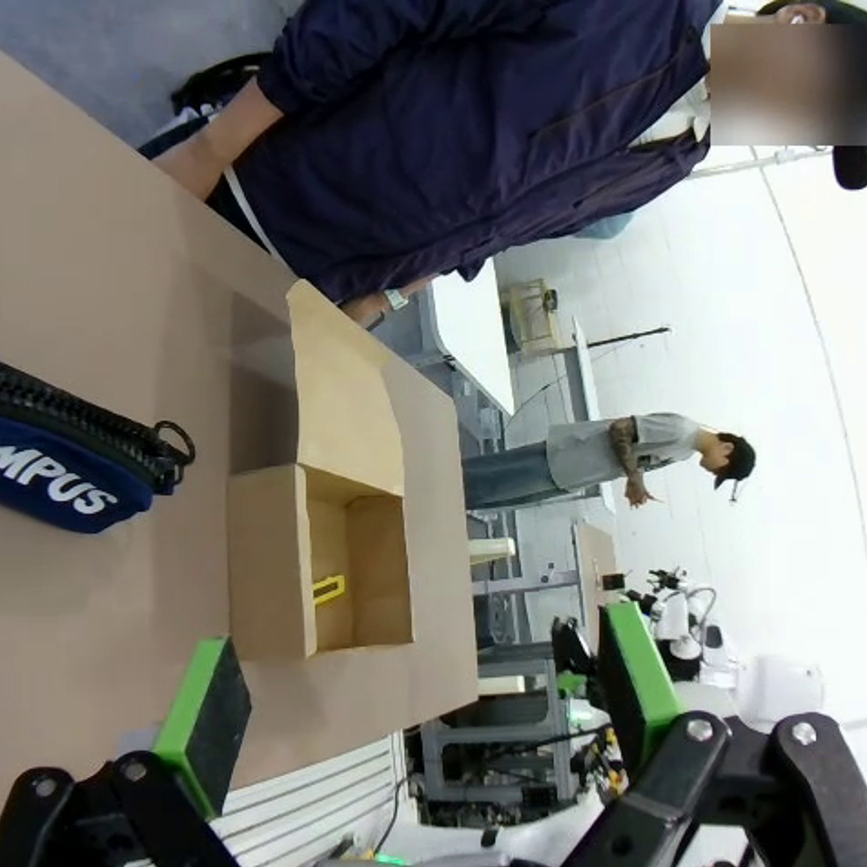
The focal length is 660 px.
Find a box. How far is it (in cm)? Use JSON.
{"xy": [295, 518], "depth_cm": 59.4}
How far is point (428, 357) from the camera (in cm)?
148.7
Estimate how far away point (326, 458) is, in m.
0.66
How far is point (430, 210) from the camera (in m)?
0.74
